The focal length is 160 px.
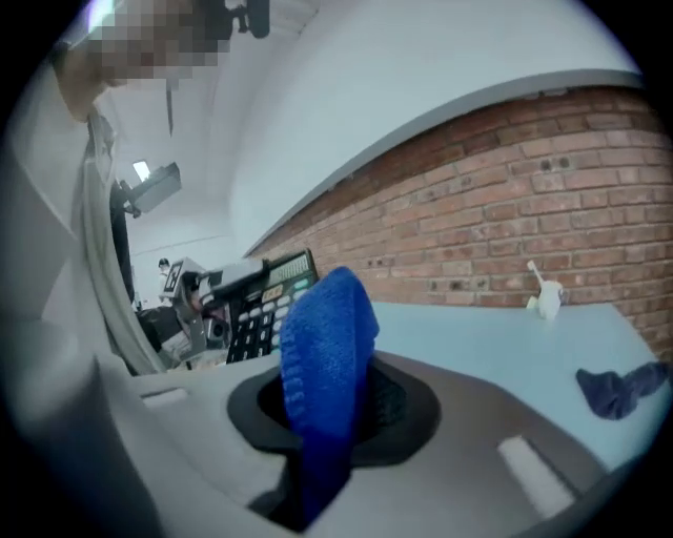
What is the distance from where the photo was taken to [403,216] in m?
0.640

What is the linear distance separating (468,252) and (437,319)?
0.884 feet

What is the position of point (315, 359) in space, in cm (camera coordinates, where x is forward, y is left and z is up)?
(6.9, 1.0, -4.4)

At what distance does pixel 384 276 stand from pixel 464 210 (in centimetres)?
46.1

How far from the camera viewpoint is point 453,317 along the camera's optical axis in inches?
19.19

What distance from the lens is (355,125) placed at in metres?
0.523

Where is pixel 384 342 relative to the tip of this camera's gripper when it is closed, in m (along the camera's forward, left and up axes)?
(0.393, -0.169, -0.197)

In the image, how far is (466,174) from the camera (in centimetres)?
41.6

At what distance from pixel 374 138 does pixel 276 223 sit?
1072 millimetres

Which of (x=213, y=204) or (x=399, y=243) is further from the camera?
(x=213, y=204)

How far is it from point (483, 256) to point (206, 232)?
4.203 meters

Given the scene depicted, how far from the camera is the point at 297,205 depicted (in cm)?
103.9

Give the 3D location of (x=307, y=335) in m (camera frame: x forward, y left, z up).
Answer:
(0.073, 0.014, -0.033)

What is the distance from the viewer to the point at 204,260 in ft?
9.344

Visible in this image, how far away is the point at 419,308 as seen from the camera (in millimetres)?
641

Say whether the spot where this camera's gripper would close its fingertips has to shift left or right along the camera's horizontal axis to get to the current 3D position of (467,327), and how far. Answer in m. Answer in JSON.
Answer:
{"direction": "right", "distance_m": 0.429}

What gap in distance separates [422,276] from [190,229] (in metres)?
4.125

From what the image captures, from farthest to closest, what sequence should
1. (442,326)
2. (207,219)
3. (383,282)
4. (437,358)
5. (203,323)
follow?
(207,219) > (383,282) > (442,326) > (437,358) > (203,323)

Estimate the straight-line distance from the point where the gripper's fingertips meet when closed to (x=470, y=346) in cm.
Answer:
46.7

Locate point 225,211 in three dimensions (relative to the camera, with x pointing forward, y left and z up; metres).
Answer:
(3.106, 2.529, 1.292)

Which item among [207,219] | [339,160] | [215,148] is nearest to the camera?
[339,160]

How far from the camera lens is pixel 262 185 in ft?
4.452

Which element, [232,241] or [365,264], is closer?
[365,264]

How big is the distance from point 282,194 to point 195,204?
323.2cm

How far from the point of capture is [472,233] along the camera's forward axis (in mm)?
454

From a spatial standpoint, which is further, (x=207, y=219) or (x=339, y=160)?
(x=207, y=219)

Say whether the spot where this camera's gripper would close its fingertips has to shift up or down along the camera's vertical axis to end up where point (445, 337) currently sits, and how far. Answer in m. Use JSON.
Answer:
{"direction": "down", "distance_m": 0.161}
